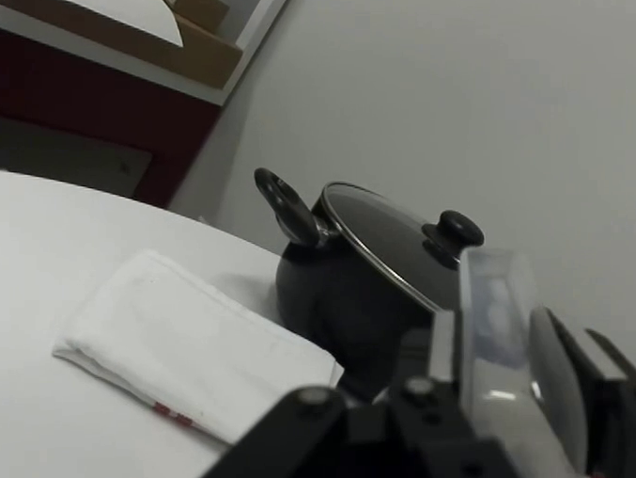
Q: If I'm looking through this camera, how far away is the spot at pixel [31, 322]?
A: 42.4 centimetres.
Q: I'd like to know the distance between the spot at pixel [247, 40] and the spot at pixel [296, 48].
A: 9.8 centimetres.
Q: Which is the far one, the spot at pixel [495, 334] or the spot at pixel [183, 72]?
A: The spot at pixel [183, 72].
Q: Along the optical axis, what's the offset from the spot at pixel [433, 440] to the spot at pixel [283, 85]?
A: 115.0 centimetres.
Q: From the camera, how far is the spot at pixel [247, 40]?
A: 127.6 centimetres.
Q: What's the distance to the spot at pixel [296, 48] from the camera position?
A: 124.0 centimetres.
Q: If I drew a straight line from the spot at pixel [183, 72] to the spot at pixel [31, 322], how long would it be?
A: 74.1 centimetres.
